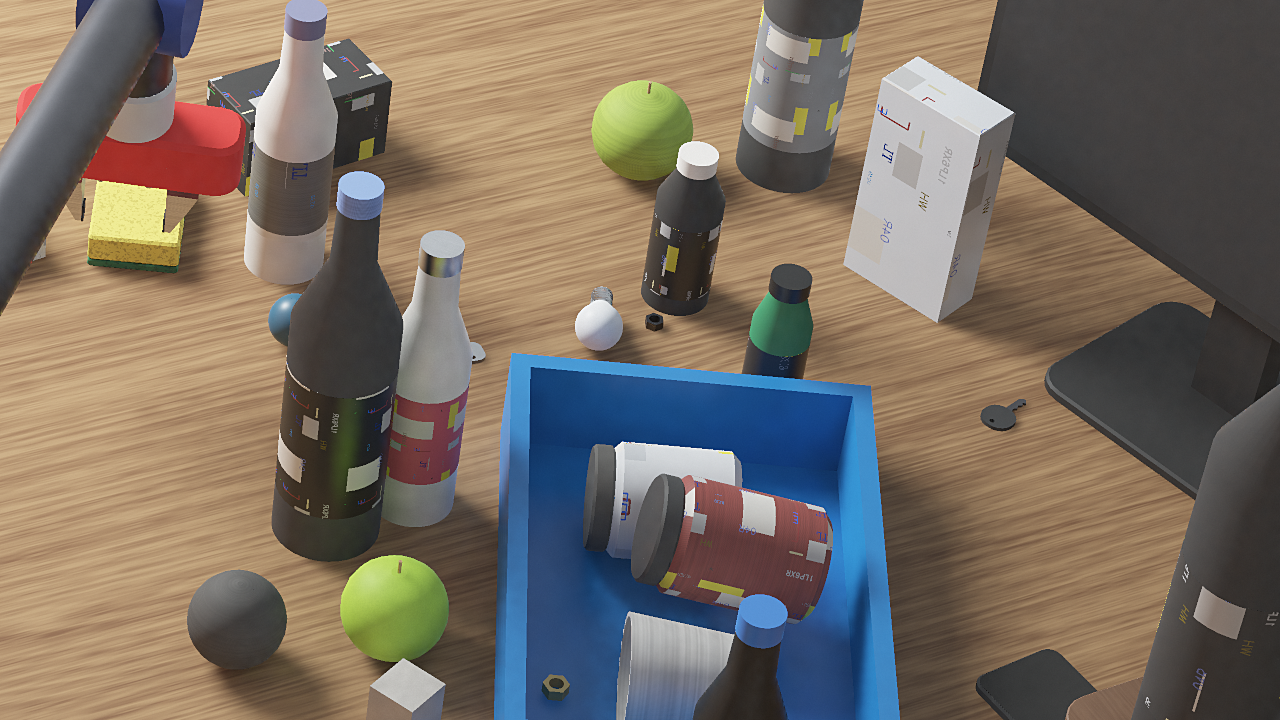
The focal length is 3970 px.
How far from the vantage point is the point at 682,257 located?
2.972 metres

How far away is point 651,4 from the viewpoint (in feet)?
10.895

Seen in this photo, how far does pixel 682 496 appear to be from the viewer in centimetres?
266.6

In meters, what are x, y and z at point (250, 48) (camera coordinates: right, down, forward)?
(-0.314, -0.251, 3.200)

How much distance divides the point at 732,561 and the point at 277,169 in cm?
49.4

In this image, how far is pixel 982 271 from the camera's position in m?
3.099

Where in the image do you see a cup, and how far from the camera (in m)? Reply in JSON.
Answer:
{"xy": [666, 667], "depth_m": 2.602}

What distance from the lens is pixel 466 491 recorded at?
9.269ft

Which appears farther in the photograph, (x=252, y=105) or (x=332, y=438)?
(x=252, y=105)

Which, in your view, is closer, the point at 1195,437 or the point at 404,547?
the point at 404,547

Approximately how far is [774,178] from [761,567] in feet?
1.805

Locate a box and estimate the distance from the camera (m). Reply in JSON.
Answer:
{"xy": [928, 188], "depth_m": 2.985}

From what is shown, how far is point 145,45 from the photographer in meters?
2.602

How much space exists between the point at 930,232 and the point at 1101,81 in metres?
0.177

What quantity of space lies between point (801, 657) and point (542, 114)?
0.631 meters

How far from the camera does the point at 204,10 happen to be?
3232 mm

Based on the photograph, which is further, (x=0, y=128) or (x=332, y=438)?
(x=0, y=128)

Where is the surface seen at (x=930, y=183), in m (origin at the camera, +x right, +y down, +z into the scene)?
(0.218, -0.133, 2.982)

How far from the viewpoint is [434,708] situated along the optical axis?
2.627 metres
